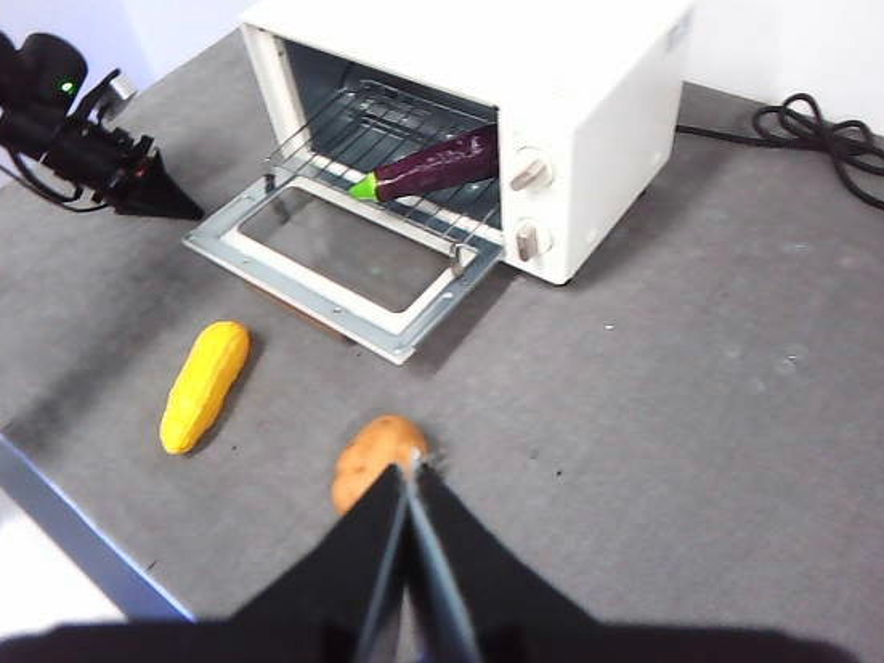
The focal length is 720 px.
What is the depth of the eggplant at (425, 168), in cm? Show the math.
Physical size ≈ 3.7 cm
Edges: (420, 151), (433, 191)
Size in pixels = √((433 - 420)² + (191 - 151)²) = 42 px
Depth = focal length · physical size / size in pixels = 720 · 3.7 / 42 = 63.4 cm
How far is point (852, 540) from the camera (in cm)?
51.7
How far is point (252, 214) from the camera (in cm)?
76.2
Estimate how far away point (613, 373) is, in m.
0.627
